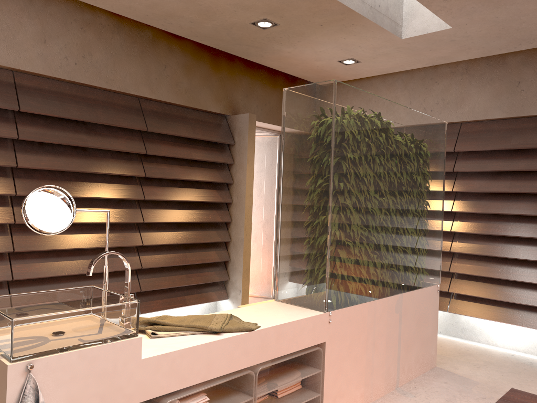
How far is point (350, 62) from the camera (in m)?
4.316
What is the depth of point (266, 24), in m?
3.475
